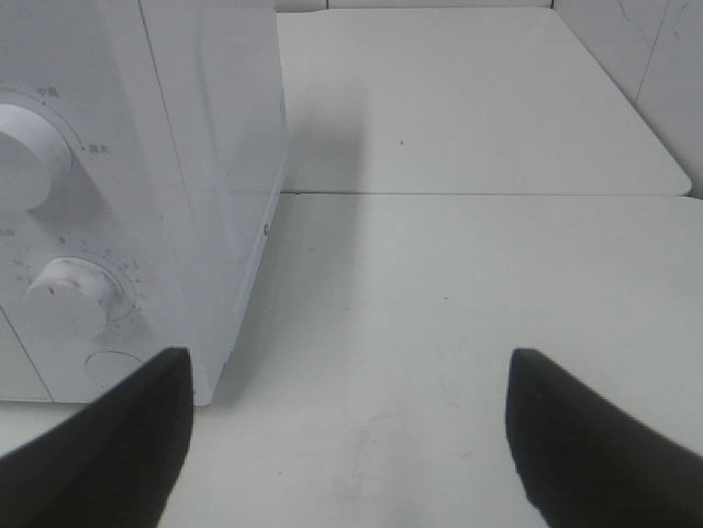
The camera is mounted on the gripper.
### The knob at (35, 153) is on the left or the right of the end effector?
left

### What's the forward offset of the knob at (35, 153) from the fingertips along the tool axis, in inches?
3.9

